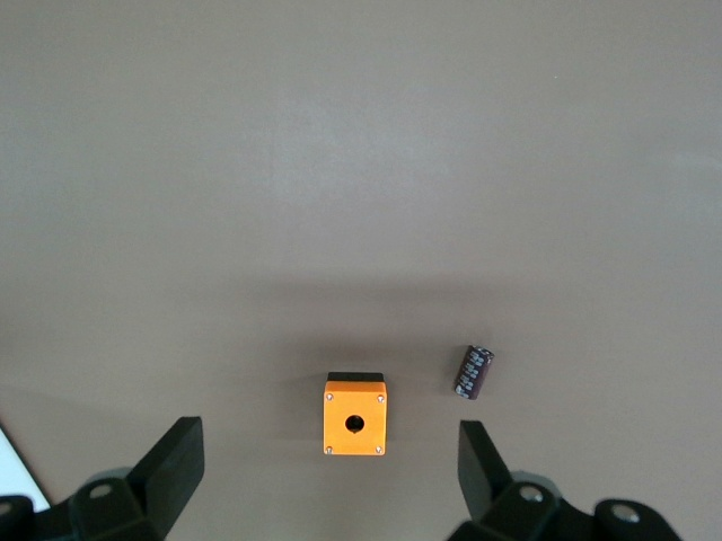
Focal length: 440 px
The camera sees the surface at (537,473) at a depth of 58cm.
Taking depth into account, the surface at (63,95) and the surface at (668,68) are 71cm apart.
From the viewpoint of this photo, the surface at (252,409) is 56cm away.
